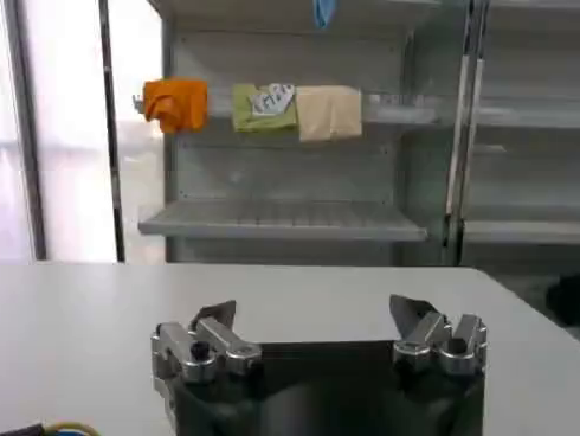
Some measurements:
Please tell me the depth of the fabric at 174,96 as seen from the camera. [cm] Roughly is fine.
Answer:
113 cm
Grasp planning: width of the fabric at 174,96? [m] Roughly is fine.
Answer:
0.18 m
